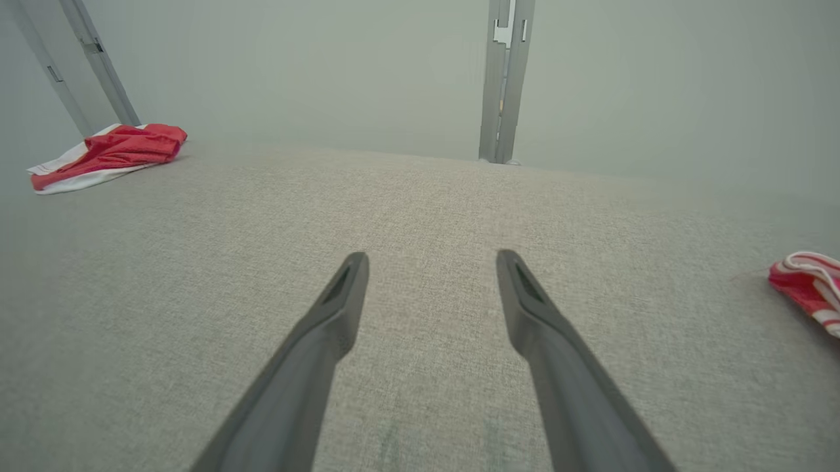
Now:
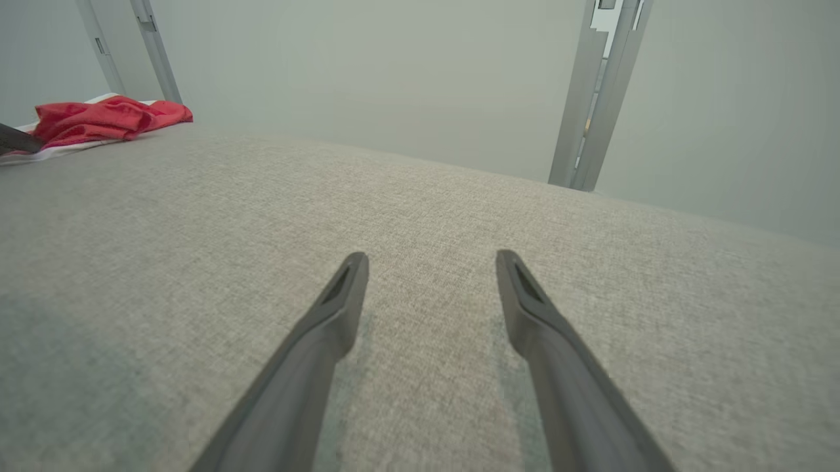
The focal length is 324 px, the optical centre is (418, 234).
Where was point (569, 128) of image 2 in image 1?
[488, 112]
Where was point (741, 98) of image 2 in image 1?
[597, 82]
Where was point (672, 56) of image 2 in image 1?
[549, 56]
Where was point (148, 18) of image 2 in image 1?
[92, 40]
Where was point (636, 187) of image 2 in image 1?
[539, 151]
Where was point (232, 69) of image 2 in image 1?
[191, 84]
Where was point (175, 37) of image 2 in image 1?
[126, 57]
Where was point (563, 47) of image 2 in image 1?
[476, 54]
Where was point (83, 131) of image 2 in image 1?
[128, 158]
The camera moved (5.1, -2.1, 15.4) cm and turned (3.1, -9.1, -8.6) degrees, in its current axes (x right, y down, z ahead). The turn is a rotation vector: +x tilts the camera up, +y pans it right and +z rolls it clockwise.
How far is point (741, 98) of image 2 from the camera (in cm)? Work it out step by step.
Same point in image 1: (597, 82)
Lens distortion: too large to triangulate
Depth: about 38.0 cm
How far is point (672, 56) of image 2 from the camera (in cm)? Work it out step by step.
Same point in image 1: (549, 56)
Lens distortion: too large to triangulate
Depth: about 39.3 cm
